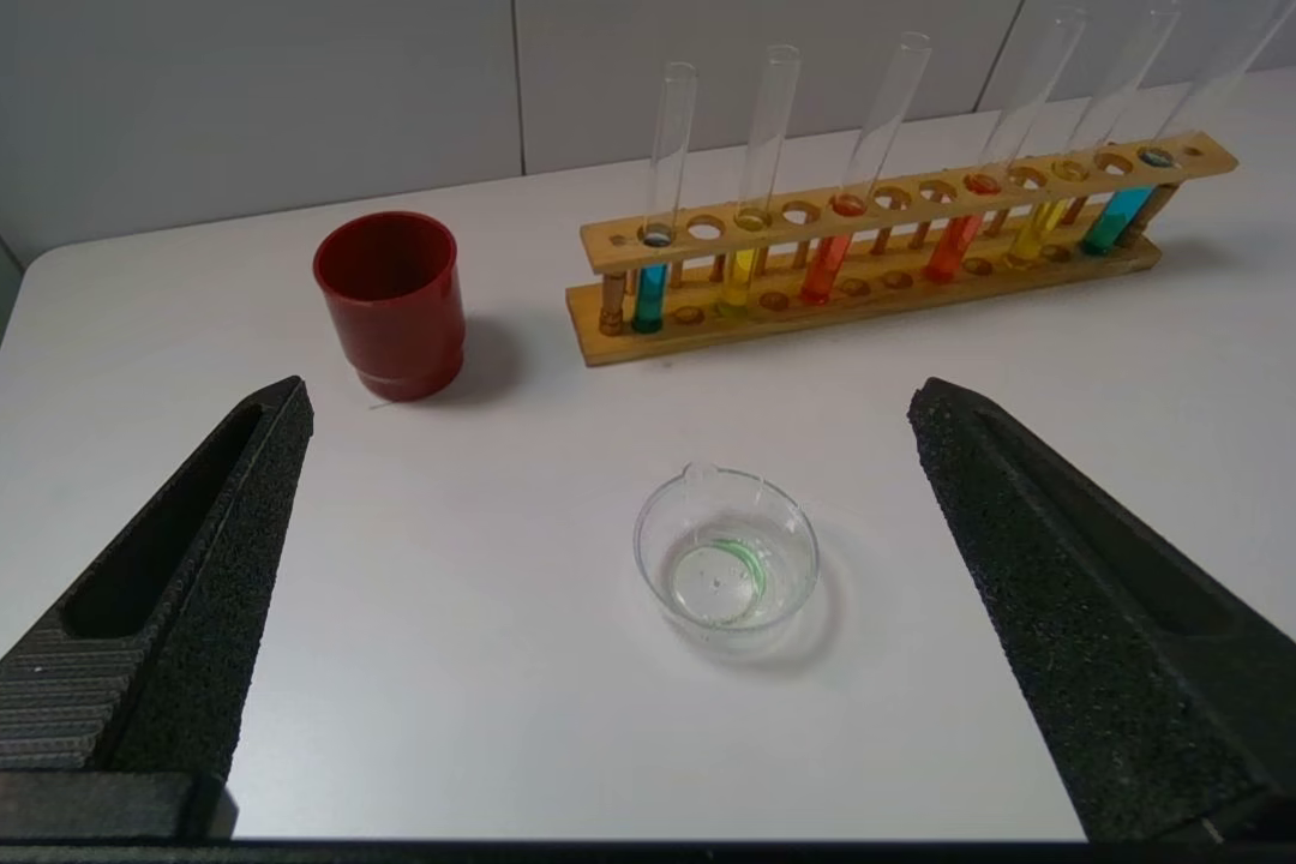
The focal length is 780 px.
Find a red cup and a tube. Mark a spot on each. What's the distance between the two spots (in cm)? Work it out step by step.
Red cup: pixel (388, 277), depth ~ 49.4 cm
Tube: pixel (846, 196), depth ~ 44.9 cm
Offset across the image ~ 27.9 cm
Depth offset = 49.4 - 44.9 = 4.5 cm
Total distance = sqrt(offset across the image**2 + depth offset**2) = sqrt(27.9**2 + 4.5**2) = 28.3 cm
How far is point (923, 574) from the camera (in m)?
0.399
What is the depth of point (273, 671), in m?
0.382
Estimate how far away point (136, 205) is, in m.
0.599
